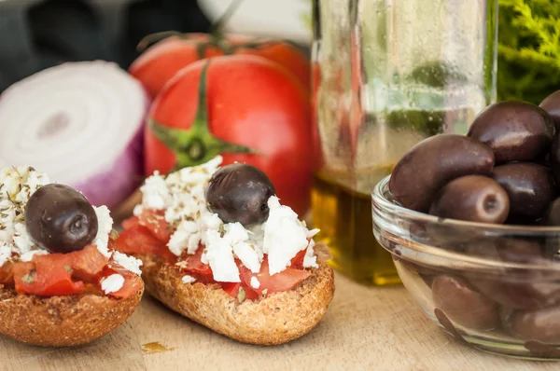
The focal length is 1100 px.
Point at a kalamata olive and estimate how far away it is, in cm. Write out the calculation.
Pixel: (437, 168)
Opposite edges: (390, 191), (484, 144)
Size in pixels = sqrt((484 - 390)**2 + (191 - 144)**2) = 105 px
Physical size ~ 3.0 cm
Distance = focal length * physical size / size in pixels = 1100 * 3.0 / 105 = 31.4 cm
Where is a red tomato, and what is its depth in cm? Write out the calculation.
Pixel: (203, 48)
Opposite edges: (131, 65), (301, 52)
Size in pixels = sqrt((301 - 131)**2 + (65 - 52)**2) = 170 px
Physical size ~ 7.8 cm
Distance = focal length * physical size / size in pixels = 1100 * 7.8 / 170 = 50.5 cm
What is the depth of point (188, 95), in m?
0.434
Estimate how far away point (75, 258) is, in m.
0.322
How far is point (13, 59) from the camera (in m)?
0.531
